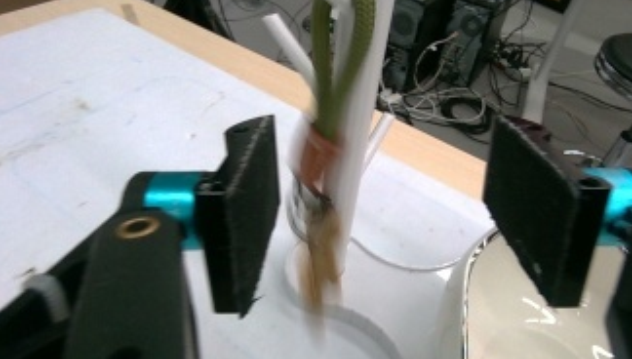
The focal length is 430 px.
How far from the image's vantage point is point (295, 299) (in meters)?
0.272

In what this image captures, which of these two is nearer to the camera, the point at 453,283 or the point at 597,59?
the point at 453,283

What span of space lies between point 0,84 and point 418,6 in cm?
127.4

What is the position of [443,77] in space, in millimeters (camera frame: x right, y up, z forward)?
(526, 420, 1694)

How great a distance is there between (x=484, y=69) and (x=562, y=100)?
0.356 m

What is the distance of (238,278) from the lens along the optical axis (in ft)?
0.281

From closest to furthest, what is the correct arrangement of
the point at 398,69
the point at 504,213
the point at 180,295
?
the point at 180,295, the point at 504,213, the point at 398,69

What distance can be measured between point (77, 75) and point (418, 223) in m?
0.362

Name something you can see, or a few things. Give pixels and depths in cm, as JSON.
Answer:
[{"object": "round white dish", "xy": [510, 326], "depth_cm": 22.7}]

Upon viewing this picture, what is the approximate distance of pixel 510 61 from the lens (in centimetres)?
182.6

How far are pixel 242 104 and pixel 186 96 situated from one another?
56mm

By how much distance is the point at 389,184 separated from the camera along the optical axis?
1.142 ft

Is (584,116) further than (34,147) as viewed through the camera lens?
Yes

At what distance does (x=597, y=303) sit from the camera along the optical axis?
0.215m

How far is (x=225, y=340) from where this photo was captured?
0.825 ft

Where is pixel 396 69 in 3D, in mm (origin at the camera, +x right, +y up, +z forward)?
(311, 420, 1590)

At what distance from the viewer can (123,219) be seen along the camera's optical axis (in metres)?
0.075

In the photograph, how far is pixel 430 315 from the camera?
0.830ft
